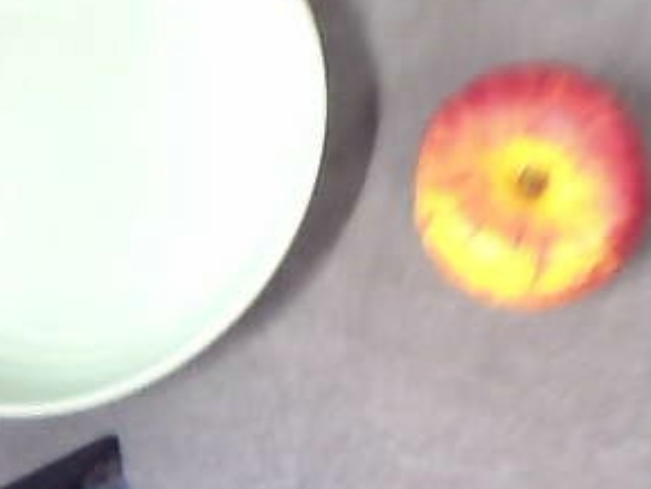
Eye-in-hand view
Would making a life-size cutout of the apple as large as the green plate located at x=66, y=116 really is require scaling it down?
no

If the green plate located at x=66, y=116 were laid flat and centered on top of the apple, would it overhang the edges?
yes

Were the photo reflected across its vertical midline, where would the apple end up, right or left?
left

Would the apple sit on the right once the photo is rotated through 180 degrees?
no

